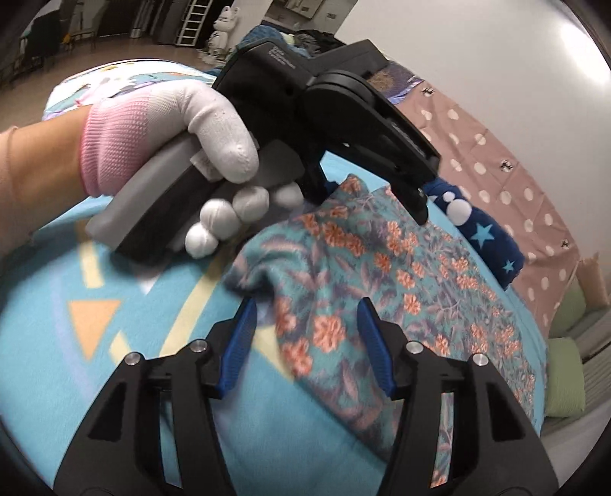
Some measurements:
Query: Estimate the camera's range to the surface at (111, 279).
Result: About 9.1 cm.
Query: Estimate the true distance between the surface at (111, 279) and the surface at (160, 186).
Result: About 5.9 cm apart.
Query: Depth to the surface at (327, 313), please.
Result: That's 12.2 cm.
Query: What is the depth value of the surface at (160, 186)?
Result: Roughly 8.9 cm.
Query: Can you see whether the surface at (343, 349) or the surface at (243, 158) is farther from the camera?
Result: Farther: the surface at (343, 349)
